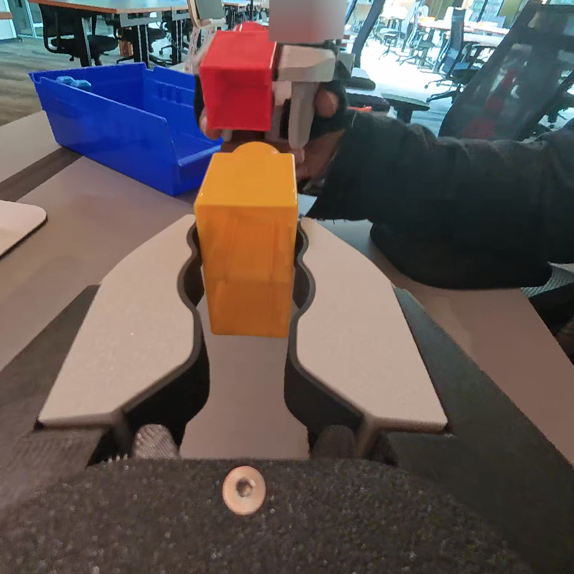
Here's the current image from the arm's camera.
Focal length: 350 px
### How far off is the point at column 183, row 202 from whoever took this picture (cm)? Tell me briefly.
42.5 cm from the camera.

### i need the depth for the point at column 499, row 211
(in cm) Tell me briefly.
Roughly 36.0 cm.

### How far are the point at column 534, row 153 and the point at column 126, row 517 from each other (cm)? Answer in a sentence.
That's roughly 43.9 cm.

